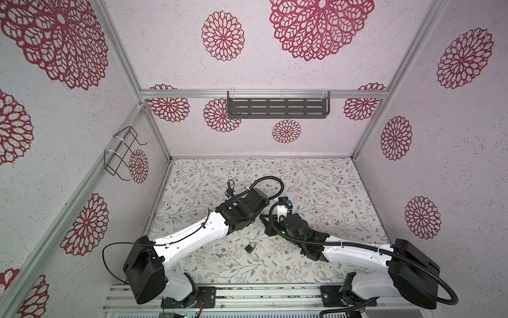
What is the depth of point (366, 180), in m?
1.172
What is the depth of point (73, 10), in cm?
61.8
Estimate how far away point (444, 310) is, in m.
0.697
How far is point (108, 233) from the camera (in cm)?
76.8
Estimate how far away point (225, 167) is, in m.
1.191
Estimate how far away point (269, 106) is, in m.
0.954
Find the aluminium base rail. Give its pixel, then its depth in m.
(231, 297), 0.767 m
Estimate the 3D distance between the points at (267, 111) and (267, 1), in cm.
39.5
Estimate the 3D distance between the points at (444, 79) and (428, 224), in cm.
53.3
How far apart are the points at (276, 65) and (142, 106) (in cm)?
66.1
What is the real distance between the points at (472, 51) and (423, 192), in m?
0.485
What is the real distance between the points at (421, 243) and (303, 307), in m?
0.544
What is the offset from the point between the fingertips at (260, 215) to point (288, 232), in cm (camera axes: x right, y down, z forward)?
8.2, 1.9, -17.0
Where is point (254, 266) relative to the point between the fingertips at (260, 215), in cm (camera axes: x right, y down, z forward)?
-2.7, 22.1, 2.5
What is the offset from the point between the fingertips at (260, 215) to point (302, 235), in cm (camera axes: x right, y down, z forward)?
12.3, 2.4, -19.1
